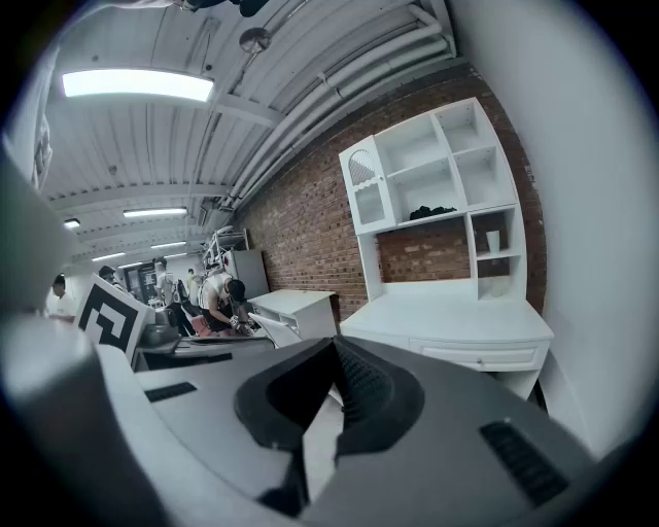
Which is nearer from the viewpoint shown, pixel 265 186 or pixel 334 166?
pixel 334 166

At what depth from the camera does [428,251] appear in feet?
3.548

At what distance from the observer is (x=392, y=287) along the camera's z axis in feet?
4.033

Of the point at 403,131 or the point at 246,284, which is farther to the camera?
the point at 246,284

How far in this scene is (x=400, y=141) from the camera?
909 millimetres

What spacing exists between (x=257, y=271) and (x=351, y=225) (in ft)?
6.174

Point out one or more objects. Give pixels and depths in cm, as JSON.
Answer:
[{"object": "cabinet door", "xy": [369, 192], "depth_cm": 98.5}]

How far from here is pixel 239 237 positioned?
9.430 feet

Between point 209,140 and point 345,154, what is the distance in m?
1.901

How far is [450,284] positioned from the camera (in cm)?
93.8

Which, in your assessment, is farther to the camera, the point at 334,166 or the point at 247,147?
the point at 247,147

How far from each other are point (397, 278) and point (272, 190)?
7.119 feet

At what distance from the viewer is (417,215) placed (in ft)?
3.165

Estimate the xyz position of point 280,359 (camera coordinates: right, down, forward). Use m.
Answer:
(-0.028, 0.053, 0.072)

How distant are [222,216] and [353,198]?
3652mm

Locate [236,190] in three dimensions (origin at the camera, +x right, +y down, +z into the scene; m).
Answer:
(-1.608, -1.163, 2.230)

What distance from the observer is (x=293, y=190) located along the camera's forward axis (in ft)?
6.293

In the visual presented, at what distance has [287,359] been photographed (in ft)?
0.242
